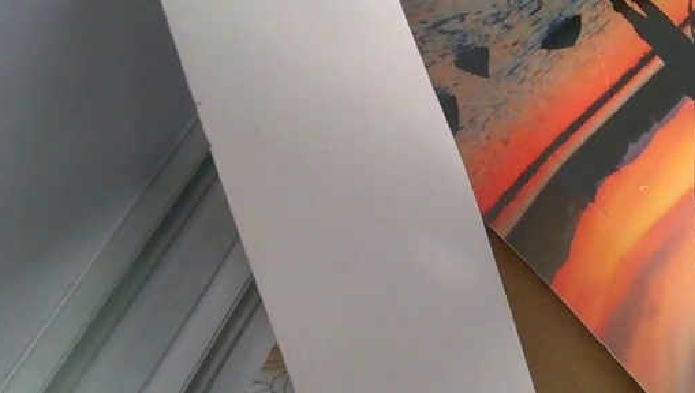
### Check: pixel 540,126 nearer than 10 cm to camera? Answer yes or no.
no

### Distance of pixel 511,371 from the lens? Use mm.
That's 126 mm.

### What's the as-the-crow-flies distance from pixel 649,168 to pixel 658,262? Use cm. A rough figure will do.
That's roughly 3 cm.

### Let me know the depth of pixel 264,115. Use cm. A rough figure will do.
The camera is 12 cm from pixel 264,115.

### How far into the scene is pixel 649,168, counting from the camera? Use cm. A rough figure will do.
Roughly 18 cm from the viewpoint.

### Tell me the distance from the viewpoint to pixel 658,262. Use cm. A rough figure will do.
Depth: 17 cm.

